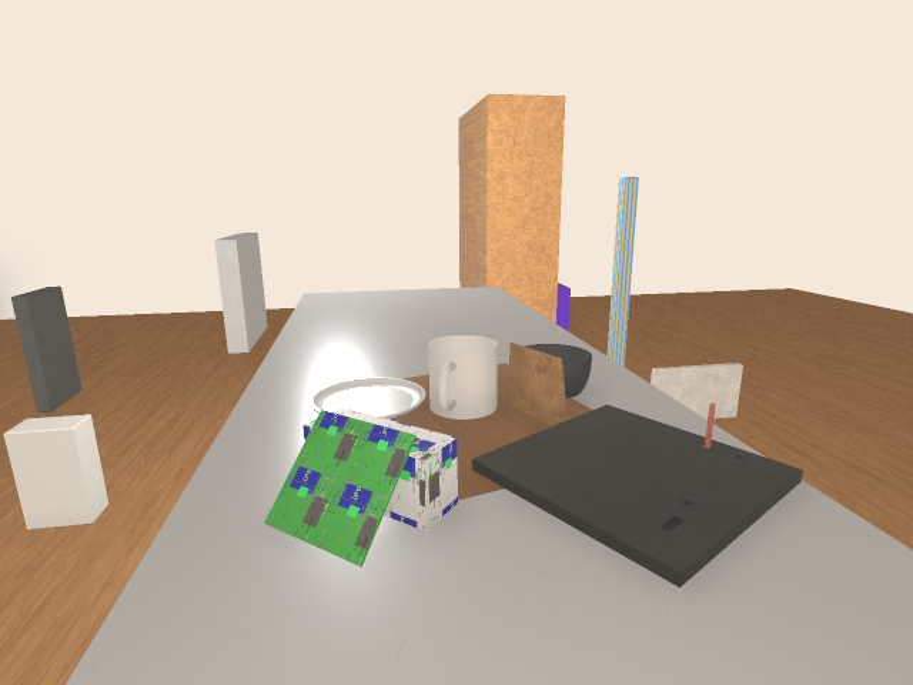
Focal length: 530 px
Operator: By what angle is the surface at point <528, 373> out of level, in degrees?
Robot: 90 degrees.
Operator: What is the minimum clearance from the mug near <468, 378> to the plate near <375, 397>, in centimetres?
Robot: 0.7 centimetres.
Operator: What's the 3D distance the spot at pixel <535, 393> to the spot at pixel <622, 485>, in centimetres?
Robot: 18.8 centimetres.
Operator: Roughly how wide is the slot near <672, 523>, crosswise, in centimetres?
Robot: 0.8 centimetres.
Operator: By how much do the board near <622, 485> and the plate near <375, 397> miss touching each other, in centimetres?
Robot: 14.5 centimetres.
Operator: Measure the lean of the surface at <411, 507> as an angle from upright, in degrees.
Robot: 0 degrees.
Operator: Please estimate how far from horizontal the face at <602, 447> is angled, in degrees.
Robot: 0 degrees.
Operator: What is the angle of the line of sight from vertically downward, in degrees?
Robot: 75 degrees.
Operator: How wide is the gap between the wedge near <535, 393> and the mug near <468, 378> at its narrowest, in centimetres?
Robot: 1.5 centimetres.
